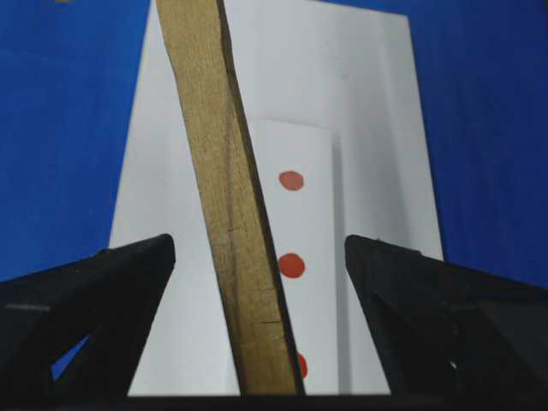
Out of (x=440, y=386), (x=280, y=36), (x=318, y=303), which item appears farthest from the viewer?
(x=280, y=36)

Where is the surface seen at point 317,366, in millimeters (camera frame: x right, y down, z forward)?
(26, 86, 311)

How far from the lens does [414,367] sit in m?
0.122

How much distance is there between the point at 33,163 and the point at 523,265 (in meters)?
0.328

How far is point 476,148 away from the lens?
420 millimetres

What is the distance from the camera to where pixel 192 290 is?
13.18 inches

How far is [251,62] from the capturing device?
42.3cm

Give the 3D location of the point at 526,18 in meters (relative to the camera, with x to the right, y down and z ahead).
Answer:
(0.232, -0.177, 0.505)

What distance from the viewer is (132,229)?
34.0 cm

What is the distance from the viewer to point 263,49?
17.00 inches

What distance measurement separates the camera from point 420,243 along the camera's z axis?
0.372 metres

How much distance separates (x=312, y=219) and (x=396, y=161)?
0.090 m

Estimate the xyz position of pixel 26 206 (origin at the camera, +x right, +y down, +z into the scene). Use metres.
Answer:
(-0.147, -0.004, 0.335)

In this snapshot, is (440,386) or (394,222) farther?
(394,222)

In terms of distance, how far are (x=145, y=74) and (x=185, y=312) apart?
6.92 inches

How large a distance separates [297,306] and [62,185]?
0.533 feet

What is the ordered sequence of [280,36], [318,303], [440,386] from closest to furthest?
1. [440,386]
2. [318,303]
3. [280,36]

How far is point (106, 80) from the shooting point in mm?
387

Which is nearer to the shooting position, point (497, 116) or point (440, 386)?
point (440, 386)

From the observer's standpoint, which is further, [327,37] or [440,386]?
[327,37]

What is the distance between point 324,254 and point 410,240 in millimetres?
67

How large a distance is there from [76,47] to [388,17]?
257mm

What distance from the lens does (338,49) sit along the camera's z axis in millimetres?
445
